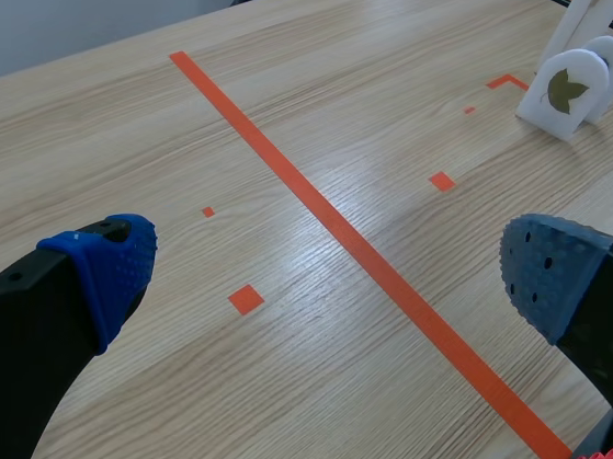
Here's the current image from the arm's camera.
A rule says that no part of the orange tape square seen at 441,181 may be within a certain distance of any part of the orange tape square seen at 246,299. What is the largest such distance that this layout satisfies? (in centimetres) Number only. 19.9
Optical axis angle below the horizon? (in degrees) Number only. 55
